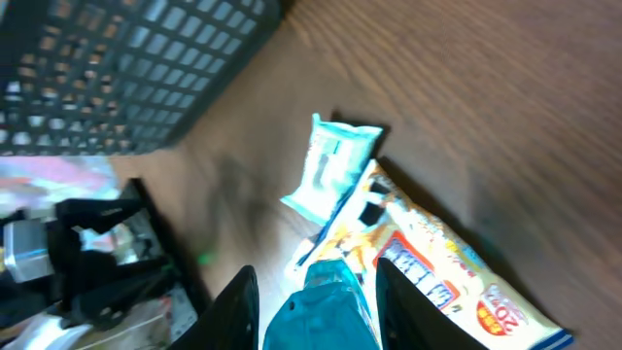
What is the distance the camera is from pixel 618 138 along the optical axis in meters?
0.251

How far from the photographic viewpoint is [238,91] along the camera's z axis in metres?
0.478

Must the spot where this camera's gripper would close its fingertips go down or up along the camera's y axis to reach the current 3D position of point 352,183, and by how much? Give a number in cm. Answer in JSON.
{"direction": "up", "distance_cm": 2.5}

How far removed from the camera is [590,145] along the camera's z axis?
260 millimetres

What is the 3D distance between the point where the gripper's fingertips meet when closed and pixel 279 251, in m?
0.333

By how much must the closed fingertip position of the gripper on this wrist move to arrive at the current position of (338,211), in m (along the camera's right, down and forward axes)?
(0.033, 0.006, 0.246)

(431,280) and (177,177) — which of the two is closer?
(431,280)

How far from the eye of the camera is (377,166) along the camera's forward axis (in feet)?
1.076

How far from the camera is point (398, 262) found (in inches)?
11.75

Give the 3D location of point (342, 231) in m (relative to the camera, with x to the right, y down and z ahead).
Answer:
(0.037, 0.062, 0.338)

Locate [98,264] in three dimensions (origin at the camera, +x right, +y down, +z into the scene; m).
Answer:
(-0.217, 0.094, 0.323)

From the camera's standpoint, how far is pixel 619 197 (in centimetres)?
24.8

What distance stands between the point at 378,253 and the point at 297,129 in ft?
0.628

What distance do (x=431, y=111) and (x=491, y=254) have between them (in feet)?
0.494

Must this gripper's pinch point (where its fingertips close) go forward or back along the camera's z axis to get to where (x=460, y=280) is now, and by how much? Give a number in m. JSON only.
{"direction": "forward", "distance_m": 0.177}

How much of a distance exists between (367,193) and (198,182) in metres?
0.304

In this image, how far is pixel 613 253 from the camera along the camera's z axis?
0.248 m

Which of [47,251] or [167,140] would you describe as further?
[167,140]

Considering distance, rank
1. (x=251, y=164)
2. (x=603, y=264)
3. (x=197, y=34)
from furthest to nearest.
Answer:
(x=251, y=164), (x=197, y=34), (x=603, y=264)

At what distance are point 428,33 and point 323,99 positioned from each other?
139 mm

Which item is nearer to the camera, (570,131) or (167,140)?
(570,131)

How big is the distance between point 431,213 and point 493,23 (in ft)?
0.640

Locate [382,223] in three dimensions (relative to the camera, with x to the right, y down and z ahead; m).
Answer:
(0.073, 0.049, 0.311)

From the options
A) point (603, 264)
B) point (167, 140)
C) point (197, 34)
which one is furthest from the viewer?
point (167, 140)

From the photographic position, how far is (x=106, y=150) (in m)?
0.460

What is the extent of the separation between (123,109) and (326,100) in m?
0.264

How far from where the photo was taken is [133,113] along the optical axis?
42.7cm
